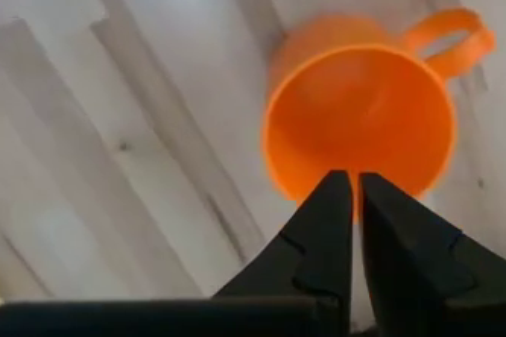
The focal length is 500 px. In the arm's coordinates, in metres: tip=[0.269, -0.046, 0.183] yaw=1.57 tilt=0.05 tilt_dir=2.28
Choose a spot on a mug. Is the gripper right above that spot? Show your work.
Mug: pixel (357, 125)
Going straight down, the gripper lands at: (325, 32)
Gap right in the picture ~ 0.019 m
Gap up in the picture ~ -0.056 m
Picture right, in the arm's axes = (cos(yaw), sin(yaw)) = (cos(1.57), sin(1.57)) = (0.001, 1.000)
Picture up, in the arm's axes = (-sin(yaw), cos(yaw)) = (-1.000, 0.001)
Move = gap right * picture right + gap up * picture up = 0.019 * (0.001, 1.000) + (-0.056) * (-1.000, 0.001) = (0.056, 0.019) m
Goal = tip + move = (0.269, -0.046) + (0.056, 0.019) = (0.325, -0.027) m
Distance to move = sqrt(0.056**2 + 0.019**2) = 0.059 m
Lined up (within 0.02 m)? 0.059 >= 0.02, so no
